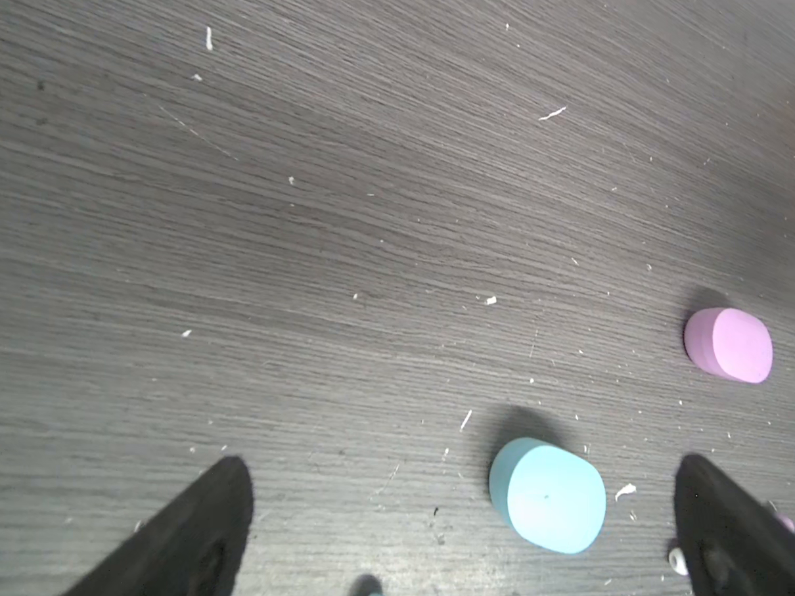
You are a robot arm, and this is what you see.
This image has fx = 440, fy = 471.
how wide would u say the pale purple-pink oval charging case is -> About 42 millimeters.
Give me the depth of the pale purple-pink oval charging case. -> About 273 millimeters.
